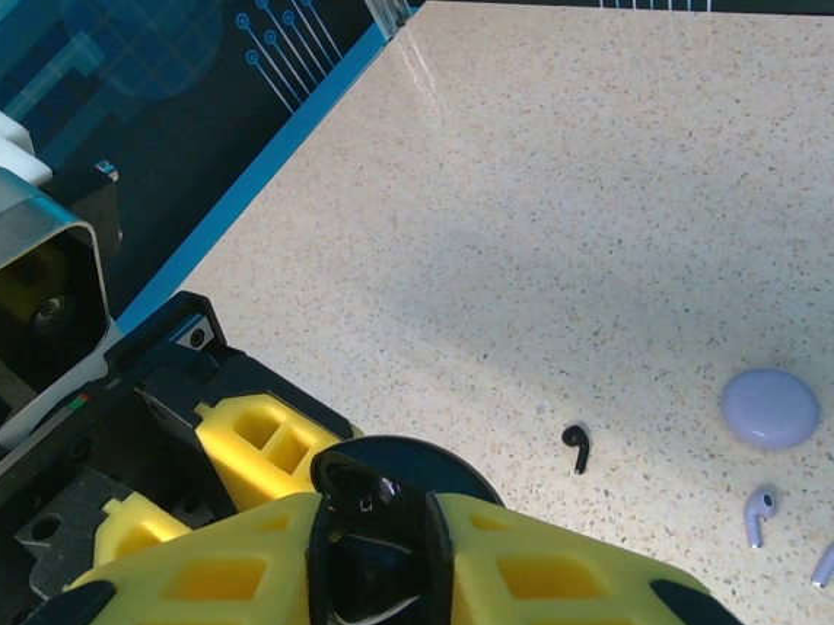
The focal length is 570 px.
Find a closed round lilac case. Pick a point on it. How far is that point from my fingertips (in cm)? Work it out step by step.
Where the fingertips would meet: pixel (378, 520), depth ≈ 9.3 cm
Closed round lilac case: pixel (770, 407), depth ≈ 33.4 cm
Ahead = object depth - fingertip depth = 33.4 - 9.3 = 24.1 cm
Right of the fingertips ≈ 23.6 cm
Down from the fingertips ≈ 2.4 cm
Straight-line distance = √(ahead² + right² + down²) = √(24.1² + 23.6² + 2.4²) = 33.8 cm
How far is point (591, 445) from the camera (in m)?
0.387
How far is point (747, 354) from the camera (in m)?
0.372
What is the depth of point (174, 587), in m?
0.065
